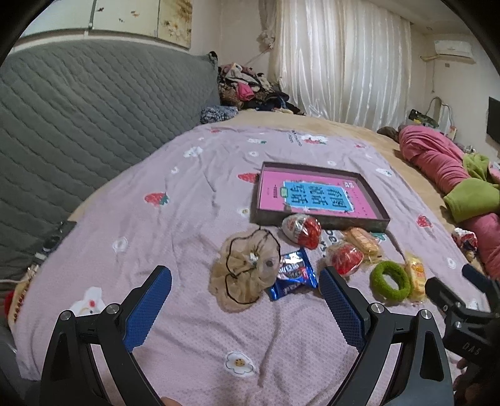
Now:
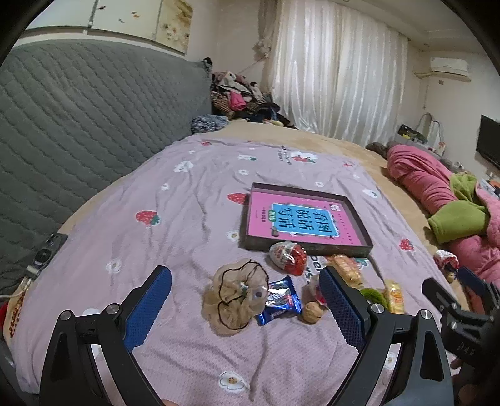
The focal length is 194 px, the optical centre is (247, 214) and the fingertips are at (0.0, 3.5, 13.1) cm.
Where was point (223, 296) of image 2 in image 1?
[231, 268]
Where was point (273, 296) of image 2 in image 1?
[286, 268]
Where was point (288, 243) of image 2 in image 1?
[301, 215]
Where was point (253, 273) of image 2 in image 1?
[263, 242]
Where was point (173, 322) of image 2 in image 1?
[177, 298]
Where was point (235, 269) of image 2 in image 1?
[244, 237]
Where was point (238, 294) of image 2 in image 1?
[247, 266]
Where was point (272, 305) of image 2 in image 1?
[285, 278]
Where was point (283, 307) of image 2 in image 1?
[297, 280]
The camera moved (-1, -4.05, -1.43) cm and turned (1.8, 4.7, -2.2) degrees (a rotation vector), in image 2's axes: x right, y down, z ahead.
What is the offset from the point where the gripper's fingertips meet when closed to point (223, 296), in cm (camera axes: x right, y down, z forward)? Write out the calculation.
Same point in image 1: (231, 268)
Lens distortion: too large to triangulate
Depth by eye ≈ 25.5 cm
Right of the camera ≈ -3.4 cm
Down from the camera ≈ 11.7 cm
Offset = (right, down, depth) - fingertips = (-3.4, 11.7, 25.5) - (0.0, 3.5, 13.1) = (-3.4, 8.2, 12.4) cm
If I closed now, would that point be between the fingertips? no
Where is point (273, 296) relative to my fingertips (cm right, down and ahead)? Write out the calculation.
Same point in image 1: (286, 268)
Lens distortion: too large to triangulate
Depth by eye ≈ 28.1 cm
Right of the camera ≈ 4.1 cm
Down from the camera ≈ 12.9 cm
Offset = (right, down, depth) - fingertips = (4.1, 12.9, 28.1) - (0.0, 3.5, 13.1) = (4.1, 9.4, 15.0) cm
If I closed now, would that point be between the fingertips? no
